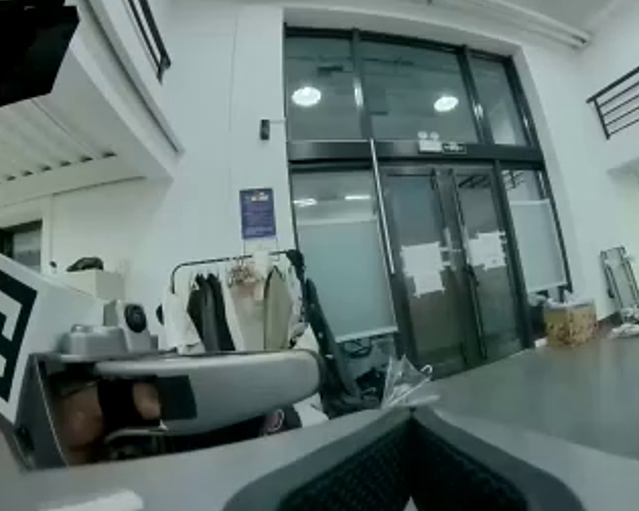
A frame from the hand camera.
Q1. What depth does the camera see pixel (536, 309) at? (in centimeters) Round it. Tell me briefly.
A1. The camera sees pixel (536, 309) at a depth of 319 cm.

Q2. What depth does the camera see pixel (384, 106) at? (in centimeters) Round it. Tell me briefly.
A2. The camera sees pixel (384, 106) at a depth of 358 cm.

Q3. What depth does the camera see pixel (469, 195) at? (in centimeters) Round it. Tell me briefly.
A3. The camera sees pixel (469, 195) at a depth of 339 cm.

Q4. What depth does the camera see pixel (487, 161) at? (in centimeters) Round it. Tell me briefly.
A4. The camera sees pixel (487, 161) at a depth of 344 cm.

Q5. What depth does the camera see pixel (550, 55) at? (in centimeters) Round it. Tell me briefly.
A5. The camera sees pixel (550, 55) at a depth of 359 cm.

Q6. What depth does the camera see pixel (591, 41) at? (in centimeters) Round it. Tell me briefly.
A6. The camera sees pixel (591, 41) at a depth of 323 cm.

